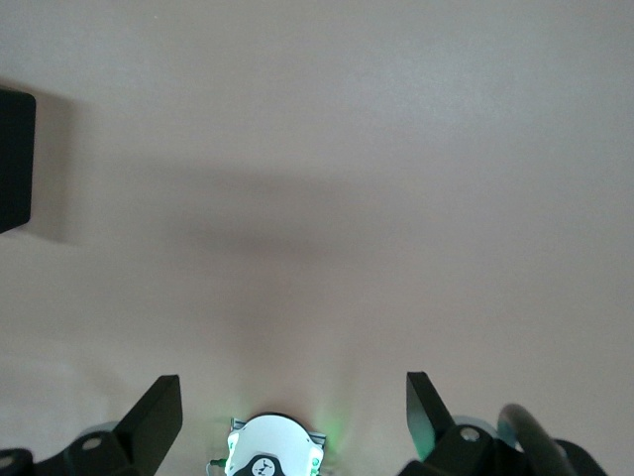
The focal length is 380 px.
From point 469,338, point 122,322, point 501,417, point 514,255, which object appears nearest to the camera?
point 501,417

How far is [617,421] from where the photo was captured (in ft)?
2.161

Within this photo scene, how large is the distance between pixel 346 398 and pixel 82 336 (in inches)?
20.46

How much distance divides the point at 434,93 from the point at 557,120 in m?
0.177

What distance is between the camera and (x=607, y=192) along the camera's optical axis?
55.7cm

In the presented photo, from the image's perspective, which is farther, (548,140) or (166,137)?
(166,137)

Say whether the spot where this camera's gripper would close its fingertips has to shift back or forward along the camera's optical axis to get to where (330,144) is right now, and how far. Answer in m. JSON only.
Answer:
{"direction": "forward", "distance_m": 0.419}

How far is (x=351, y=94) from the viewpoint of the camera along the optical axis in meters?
0.559

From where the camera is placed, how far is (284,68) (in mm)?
559

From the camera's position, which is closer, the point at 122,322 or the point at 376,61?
the point at 376,61

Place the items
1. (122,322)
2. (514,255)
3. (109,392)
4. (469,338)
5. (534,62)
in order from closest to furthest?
(534,62) < (514,255) < (469,338) < (122,322) < (109,392)

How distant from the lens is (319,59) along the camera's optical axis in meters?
0.550

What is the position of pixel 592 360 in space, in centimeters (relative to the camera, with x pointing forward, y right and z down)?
(63.2, 45.5, 20.1)

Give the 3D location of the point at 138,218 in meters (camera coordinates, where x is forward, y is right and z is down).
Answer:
(0.652, -0.310, -0.036)

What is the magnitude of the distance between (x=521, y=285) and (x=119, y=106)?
700mm

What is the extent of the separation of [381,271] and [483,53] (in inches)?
13.76

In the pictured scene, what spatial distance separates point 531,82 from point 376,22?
231 mm

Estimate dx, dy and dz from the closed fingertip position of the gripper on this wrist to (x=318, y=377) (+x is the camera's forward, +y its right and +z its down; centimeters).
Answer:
(53.7, 0.9, 19.2)

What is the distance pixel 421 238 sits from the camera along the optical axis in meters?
0.608

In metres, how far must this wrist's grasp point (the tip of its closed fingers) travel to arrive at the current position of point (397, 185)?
0.467

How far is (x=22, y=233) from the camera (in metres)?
0.685

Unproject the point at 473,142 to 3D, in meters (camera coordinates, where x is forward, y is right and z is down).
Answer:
(0.559, 0.225, -0.142)

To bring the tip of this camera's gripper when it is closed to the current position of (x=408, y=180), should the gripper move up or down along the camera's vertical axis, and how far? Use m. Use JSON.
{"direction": "up", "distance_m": 0.149}

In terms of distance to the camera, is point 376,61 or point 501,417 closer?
point 501,417

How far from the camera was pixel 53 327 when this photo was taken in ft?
2.420

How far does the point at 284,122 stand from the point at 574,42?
1.344ft

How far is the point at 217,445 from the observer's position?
775mm
